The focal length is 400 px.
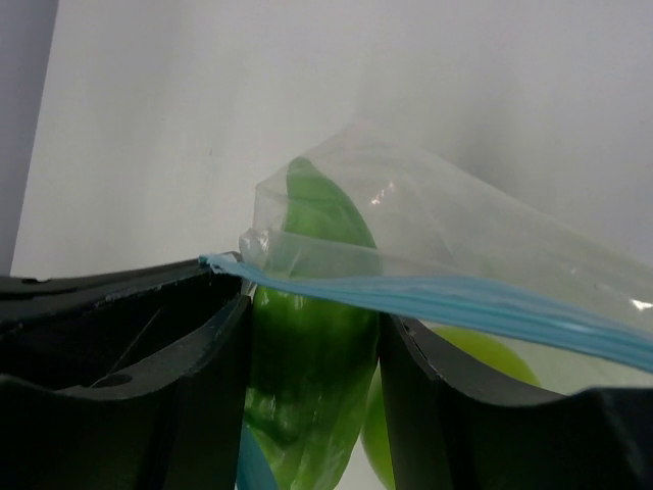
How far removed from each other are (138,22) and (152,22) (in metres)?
0.027

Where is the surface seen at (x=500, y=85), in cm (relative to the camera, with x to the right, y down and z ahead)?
(11.4, -10.7, 25.9)

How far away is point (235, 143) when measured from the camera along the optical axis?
14.59 inches

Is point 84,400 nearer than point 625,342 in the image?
Yes

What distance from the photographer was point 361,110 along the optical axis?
30.8 centimetres

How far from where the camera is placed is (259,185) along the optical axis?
0.343 metres

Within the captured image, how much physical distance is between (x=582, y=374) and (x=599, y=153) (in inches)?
5.05

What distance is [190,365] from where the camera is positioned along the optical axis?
0.268 feet

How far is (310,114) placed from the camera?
33.1 cm

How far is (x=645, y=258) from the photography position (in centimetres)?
21.7

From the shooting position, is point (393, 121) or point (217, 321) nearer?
point (217, 321)

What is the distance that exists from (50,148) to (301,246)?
1.870 feet

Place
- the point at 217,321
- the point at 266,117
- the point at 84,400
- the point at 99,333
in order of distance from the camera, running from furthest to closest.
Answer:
1. the point at 266,117
2. the point at 99,333
3. the point at 217,321
4. the point at 84,400

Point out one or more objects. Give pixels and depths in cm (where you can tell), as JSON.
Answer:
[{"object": "elongated green fake food", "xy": [306, 357], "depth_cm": 12.3}, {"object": "yellow-green apple", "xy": [495, 352]}, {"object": "blue zipper strip", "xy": [480, 304]}]

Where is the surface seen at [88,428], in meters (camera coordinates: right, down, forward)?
(-0.027, 0.021, 0.045)

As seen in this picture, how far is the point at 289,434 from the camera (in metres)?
0.127

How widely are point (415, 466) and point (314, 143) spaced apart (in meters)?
0.276

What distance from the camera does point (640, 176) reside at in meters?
0.220
